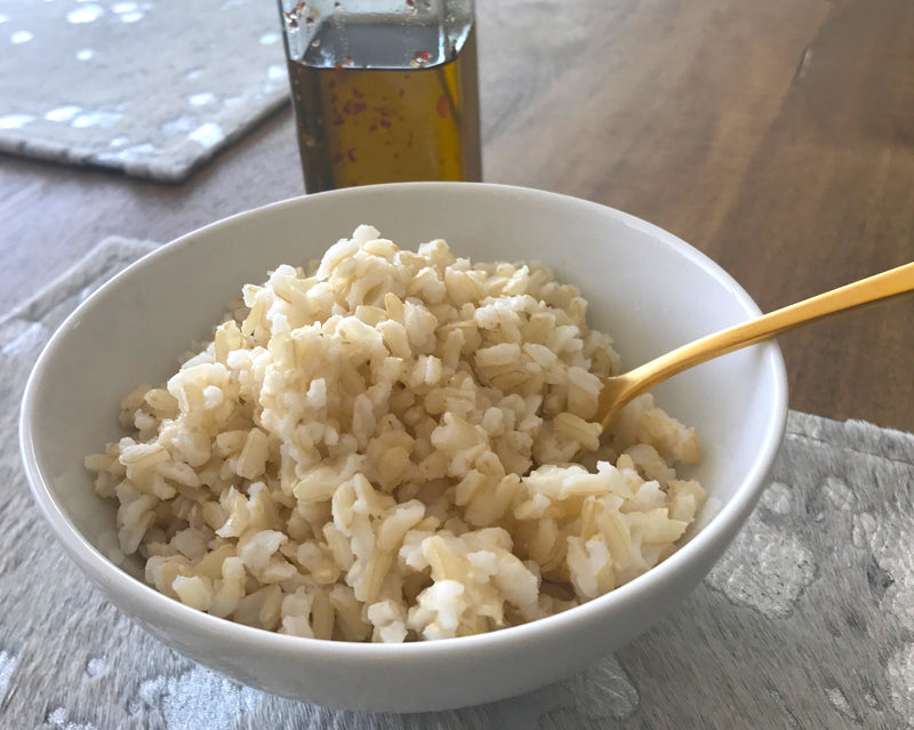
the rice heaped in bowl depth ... 282 mm
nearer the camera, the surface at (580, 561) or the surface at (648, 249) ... The surface at (580, 561)
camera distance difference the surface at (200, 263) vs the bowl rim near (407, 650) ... 104 mm
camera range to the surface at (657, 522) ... 269 mm
